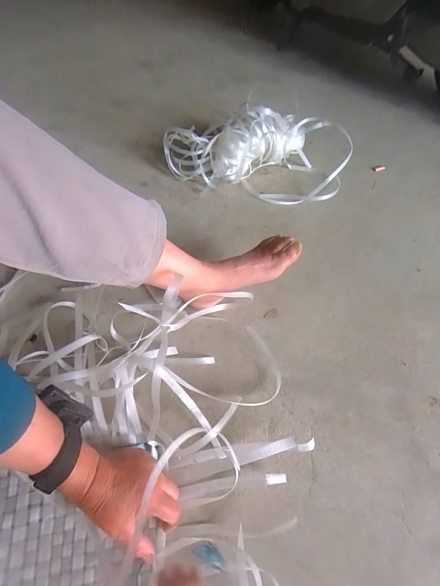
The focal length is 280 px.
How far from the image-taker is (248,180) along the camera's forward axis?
0.724 m

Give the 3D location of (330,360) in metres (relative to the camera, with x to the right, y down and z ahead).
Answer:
(0.188, 0.115, 0.486)

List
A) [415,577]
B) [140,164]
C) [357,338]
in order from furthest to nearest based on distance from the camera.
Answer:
[140,164], [357,338], [415,577]

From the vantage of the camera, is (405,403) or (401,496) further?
(405,403)

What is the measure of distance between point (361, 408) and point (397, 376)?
0.092 m

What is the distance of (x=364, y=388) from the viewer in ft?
1.518

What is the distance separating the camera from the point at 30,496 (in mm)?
366

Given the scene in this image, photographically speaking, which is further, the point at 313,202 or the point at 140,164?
the point at 140,164

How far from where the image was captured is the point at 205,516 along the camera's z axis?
36.2 centimetres

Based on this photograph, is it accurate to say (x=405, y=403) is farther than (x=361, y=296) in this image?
No

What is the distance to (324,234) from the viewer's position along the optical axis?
64.1 centimetres

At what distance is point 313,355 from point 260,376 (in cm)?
10.4

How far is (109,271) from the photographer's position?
1.070 feet

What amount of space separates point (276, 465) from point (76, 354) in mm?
329

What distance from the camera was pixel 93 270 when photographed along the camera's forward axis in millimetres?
312

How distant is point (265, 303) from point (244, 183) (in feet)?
1.144

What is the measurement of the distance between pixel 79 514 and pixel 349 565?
337mm

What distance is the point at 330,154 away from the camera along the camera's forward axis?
0.956m

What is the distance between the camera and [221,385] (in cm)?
45.0

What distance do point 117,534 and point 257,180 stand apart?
746 millimetres

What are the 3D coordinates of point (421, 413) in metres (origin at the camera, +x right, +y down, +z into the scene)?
(0.315, 0.189, 0.447)

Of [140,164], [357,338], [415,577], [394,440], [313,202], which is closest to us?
[415,577]

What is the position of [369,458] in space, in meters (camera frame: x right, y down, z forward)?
(0.213, 0.236, 0.405)
